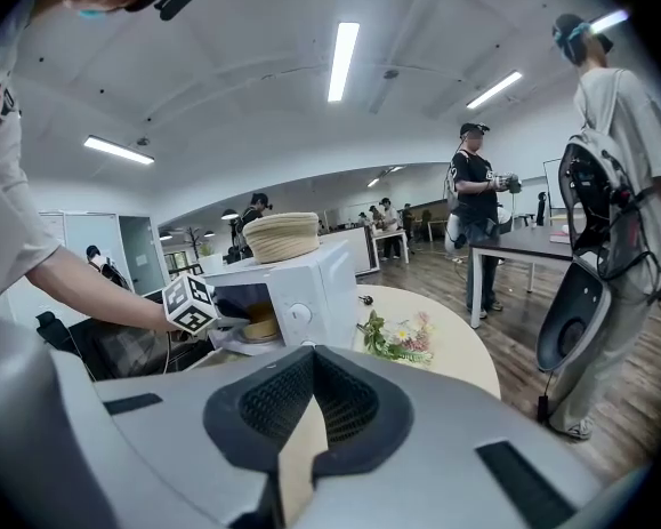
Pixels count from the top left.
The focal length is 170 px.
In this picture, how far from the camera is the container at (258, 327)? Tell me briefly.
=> Its depth is about 0.41 m.
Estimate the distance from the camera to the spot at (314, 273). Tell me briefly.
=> That's 0.26 m.
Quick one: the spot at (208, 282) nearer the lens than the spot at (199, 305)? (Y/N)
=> N
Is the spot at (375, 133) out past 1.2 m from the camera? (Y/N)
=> Y
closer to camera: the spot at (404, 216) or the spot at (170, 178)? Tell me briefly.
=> The spot at (170, 178), it seems.
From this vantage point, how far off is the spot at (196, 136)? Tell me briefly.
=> Somewhere near 2.56 m.
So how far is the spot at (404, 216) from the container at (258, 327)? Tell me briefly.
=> 5.88 m
